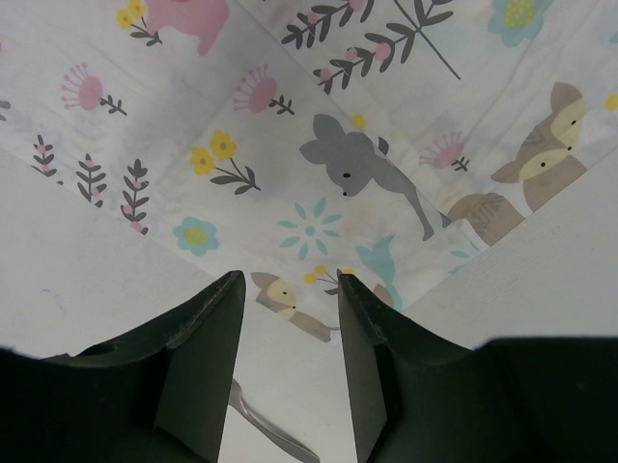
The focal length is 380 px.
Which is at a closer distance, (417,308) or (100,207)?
(100,207)

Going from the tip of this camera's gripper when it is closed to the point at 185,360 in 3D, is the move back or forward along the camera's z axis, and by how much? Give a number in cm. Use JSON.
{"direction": "back", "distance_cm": 6.9}

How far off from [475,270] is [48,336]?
29.2 cm

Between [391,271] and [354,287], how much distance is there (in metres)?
0.12

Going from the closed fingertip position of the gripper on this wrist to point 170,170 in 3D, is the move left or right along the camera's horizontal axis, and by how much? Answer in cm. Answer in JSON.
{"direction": "left", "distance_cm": 6.5}

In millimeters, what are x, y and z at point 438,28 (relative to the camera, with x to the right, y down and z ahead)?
(60, -93, 167)

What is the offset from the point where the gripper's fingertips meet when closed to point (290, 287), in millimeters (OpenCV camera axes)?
(-4, 16, 95)

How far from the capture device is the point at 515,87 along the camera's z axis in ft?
0.60

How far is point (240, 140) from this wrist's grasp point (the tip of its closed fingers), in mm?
82

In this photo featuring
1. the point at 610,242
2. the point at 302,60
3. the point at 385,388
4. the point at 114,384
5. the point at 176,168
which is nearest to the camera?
the point at 114,384

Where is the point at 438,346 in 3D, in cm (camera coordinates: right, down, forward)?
(2.7, 2.2, 7.7)

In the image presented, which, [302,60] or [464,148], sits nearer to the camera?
[302,60]

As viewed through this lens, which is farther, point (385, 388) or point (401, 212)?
point (401, 212)

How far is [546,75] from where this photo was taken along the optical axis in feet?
0.59

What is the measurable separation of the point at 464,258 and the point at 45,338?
0.29m

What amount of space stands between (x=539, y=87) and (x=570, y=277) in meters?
0.14

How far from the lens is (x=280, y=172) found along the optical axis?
20.0 cm

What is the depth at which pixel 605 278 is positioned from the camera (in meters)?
0.26

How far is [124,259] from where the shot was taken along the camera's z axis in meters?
0.23

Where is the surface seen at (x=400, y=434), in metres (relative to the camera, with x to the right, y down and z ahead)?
(0.017, 0.035, 0.066)

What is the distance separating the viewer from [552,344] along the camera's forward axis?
3.5cm

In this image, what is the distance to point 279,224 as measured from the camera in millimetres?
218

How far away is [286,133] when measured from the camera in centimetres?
18.9

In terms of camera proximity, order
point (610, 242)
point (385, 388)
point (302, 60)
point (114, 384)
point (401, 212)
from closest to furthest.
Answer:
point (114, 384) → point (385, 388) → point (302, 60) → point (401, 212) → point (610, 242)

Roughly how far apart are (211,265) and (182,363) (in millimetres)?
157

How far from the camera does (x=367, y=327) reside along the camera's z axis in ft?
0.30

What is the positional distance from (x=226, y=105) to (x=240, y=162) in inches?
1.15
